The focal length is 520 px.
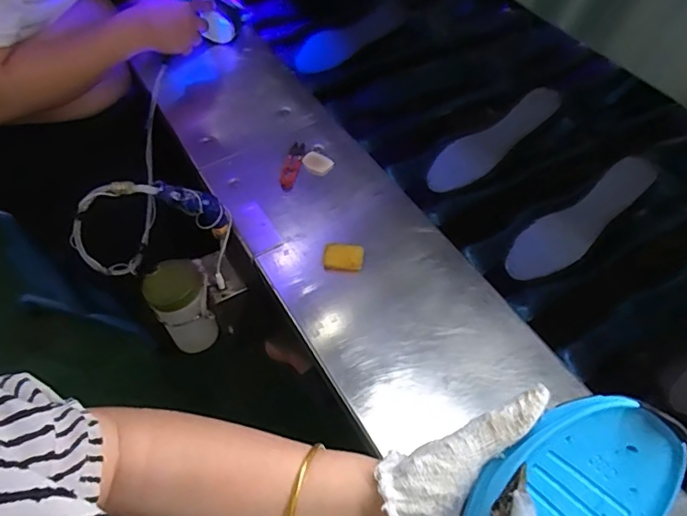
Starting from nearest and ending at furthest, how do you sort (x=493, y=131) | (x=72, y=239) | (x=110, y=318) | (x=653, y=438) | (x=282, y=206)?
(x=653, y=438) < (x=72, y=239) < (x=282, y=206) < (x=493, y=131) < (x=110, y=318)

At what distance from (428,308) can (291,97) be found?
1.506 feet

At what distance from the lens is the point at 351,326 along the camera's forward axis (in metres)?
0.629

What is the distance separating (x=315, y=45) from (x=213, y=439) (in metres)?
0.856

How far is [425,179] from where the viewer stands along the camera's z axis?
2.833ft

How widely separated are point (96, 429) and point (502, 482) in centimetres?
24.7

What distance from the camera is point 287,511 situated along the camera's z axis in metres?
0.340

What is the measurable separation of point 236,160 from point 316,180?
131mm

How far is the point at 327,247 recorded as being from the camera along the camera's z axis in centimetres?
68.8

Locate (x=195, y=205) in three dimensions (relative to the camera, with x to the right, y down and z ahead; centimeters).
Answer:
(-18.3, -6.5, 64.3)

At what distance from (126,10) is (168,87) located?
14.5 centimetres

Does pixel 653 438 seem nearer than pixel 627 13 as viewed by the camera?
Yes

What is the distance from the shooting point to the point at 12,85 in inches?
30.07

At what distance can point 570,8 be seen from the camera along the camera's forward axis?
519mm

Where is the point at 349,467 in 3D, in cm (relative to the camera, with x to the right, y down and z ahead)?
(0.4, 13.7, 34.1)

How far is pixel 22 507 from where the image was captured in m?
0.186

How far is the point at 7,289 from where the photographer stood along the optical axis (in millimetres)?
1316

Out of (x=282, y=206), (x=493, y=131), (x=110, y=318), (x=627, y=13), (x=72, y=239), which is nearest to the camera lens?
(x=627, y=13)

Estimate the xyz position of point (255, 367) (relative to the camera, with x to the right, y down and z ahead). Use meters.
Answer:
(-0.231, 0.289, 1.374)

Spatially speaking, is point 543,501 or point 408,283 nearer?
point 543,501

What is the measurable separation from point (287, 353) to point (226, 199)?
66.8 cm

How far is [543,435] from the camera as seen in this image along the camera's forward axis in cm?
30.3
